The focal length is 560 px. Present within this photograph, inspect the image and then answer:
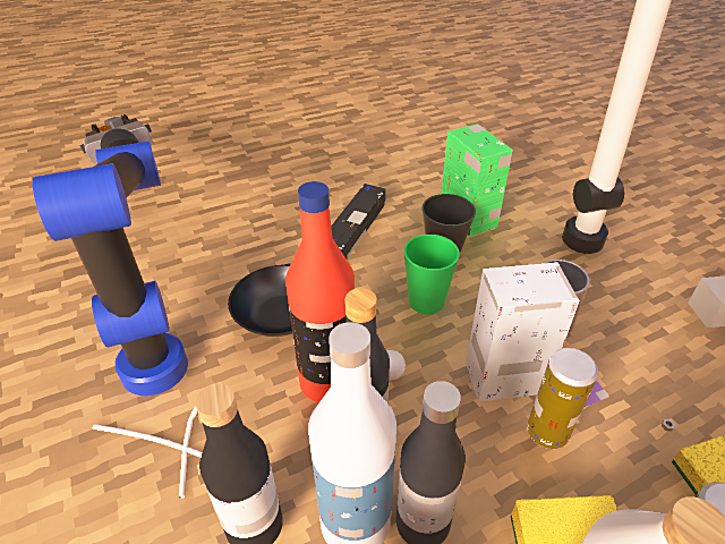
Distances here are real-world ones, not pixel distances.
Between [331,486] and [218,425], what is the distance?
11.5cm

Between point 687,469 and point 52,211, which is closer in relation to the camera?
point 52,211

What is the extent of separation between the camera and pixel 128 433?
0.690 m

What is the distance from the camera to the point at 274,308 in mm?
841

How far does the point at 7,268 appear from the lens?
0.919m

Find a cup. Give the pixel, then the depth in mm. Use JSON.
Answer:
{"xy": [429, 281], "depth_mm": 777}

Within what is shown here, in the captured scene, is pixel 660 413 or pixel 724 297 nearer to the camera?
pixel 660 413

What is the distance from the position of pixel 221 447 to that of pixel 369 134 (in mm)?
899

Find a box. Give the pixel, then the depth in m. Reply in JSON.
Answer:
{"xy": [477, 172], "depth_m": 0.888}

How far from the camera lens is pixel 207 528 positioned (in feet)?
1.995

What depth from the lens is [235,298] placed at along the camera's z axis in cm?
82.7

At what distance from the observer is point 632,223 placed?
99.8 centimetres

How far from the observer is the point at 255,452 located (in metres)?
0.500

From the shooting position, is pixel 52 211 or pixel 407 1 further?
pixel 407 1

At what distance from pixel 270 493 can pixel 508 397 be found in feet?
1.094

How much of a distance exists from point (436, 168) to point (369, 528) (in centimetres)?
76.5

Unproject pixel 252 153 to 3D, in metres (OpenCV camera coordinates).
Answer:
(-0.228, -0.246, 1.178)

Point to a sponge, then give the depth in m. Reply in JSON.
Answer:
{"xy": [723, 462], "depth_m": 0.616}

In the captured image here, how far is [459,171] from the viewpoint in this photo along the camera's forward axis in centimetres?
93.5

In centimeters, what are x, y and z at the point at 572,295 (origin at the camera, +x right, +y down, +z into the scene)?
(23.6, 2.6, 61.3)
